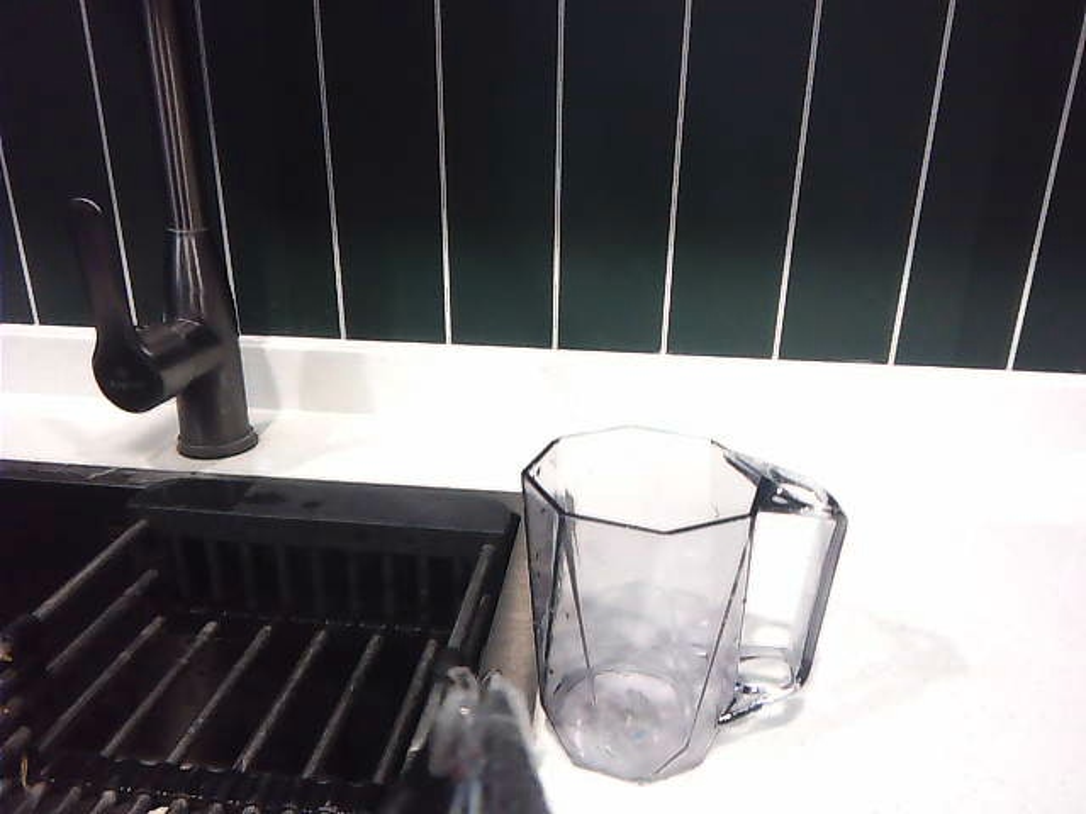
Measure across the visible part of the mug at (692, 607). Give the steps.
Real size ≈ 11.0 cm
Endpoints: (679, 435), (704, 756)
Size in pixels = √((704 − 679)² + (756 − 435)²) = 322 px
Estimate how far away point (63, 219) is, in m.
0.548
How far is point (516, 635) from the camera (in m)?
0.326
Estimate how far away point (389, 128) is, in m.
0.507
